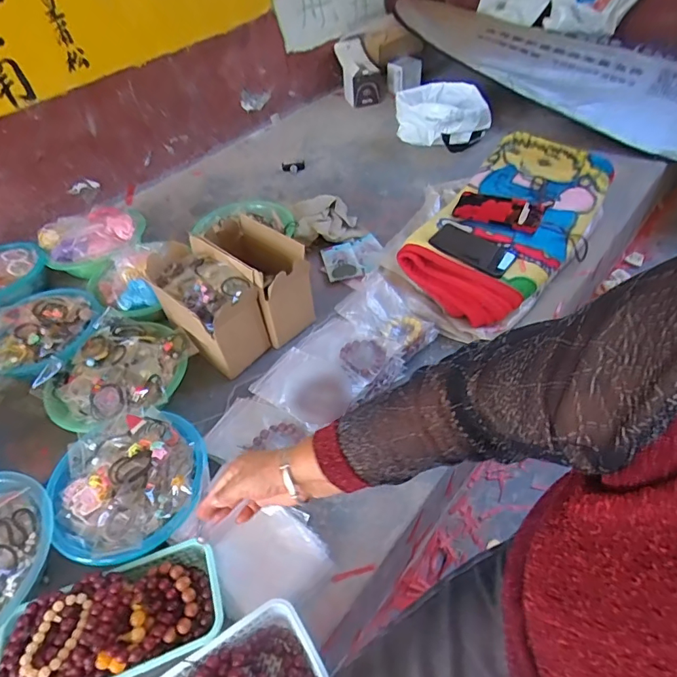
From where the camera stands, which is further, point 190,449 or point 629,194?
point 629,194

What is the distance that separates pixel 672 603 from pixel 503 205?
36.19 inches

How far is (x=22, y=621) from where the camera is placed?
56.1 cm

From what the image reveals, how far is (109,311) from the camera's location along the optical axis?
0.92 meters

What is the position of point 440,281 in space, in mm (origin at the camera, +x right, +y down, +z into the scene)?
(200, -110, 907)

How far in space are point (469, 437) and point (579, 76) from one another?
1576 mm

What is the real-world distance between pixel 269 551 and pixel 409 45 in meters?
1.74

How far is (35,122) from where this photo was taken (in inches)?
45.32

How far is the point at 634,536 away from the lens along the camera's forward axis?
0.25 metres

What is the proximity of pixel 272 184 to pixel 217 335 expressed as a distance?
740mm

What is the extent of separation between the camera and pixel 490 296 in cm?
88.7

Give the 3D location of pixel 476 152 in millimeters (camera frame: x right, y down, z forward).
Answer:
(419, -564, 1410)

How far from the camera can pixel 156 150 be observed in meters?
1.43

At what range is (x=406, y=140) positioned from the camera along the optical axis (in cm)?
141.1

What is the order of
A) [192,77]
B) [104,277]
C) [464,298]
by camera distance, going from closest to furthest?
[464,298] < [104,277] < [192,77]

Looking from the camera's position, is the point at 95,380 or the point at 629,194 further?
the point at 629,194

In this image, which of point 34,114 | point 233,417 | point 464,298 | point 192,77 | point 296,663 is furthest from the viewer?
point 192,77

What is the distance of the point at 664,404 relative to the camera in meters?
0.21

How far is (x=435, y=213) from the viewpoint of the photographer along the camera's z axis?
107.4 cm

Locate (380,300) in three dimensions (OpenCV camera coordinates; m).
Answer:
(0.082, -0.075, 0.915)

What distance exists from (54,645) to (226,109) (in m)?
1.49
